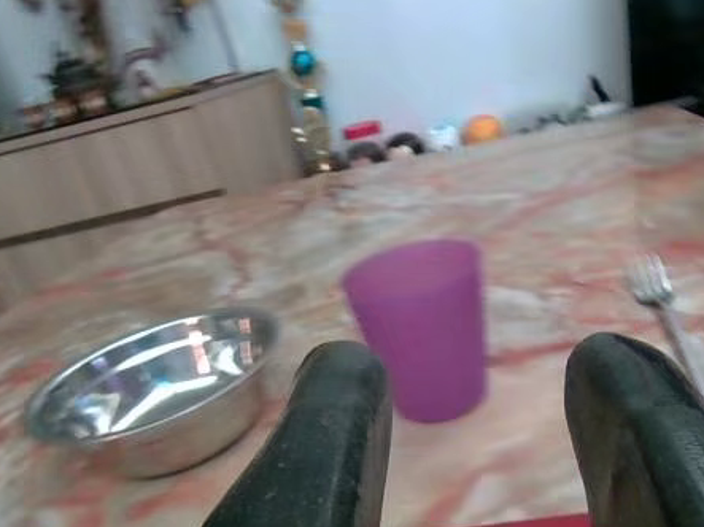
The purple cup at <439, 318> — depth in centimetres? Just the number.
30.9
How far from the camera would you say the bowl at <161, 399> is in centimetres? Just the number.
39.8
How wide is the bowl at <161, 399> from the gripper's point of view in centimetres? Just the number.
11.5
